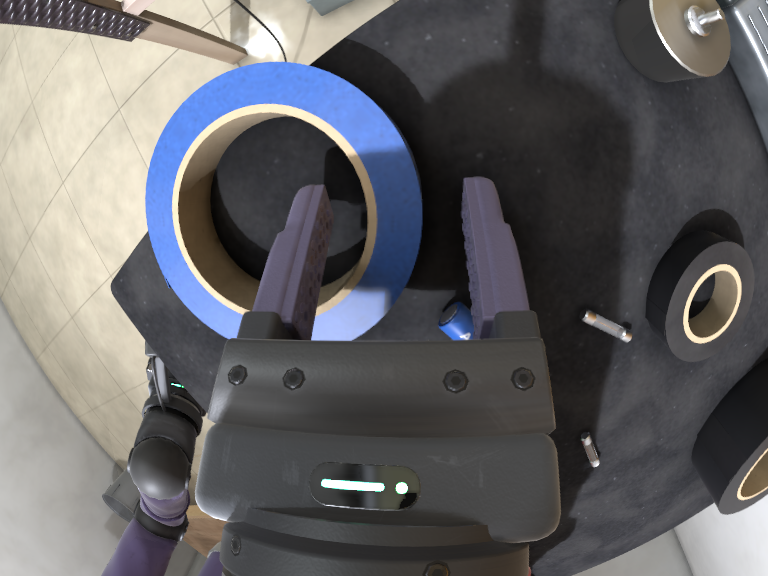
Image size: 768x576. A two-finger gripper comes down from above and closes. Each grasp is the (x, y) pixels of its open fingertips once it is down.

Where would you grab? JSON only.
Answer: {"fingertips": [[654, 361], [733, 219]]}

